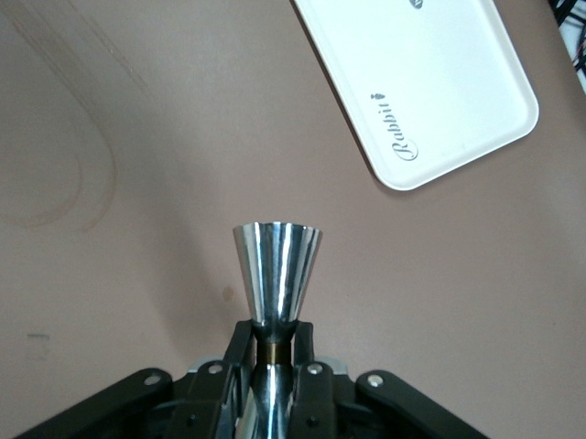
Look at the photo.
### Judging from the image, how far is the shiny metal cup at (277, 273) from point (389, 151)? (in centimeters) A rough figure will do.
Around 29 centimeters.

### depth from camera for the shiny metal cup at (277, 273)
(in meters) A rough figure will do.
About 0.15 meters.

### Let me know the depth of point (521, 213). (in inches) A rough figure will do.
17 inches.

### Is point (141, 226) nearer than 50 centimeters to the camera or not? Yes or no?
Yes

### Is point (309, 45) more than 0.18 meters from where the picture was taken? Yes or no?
Yes

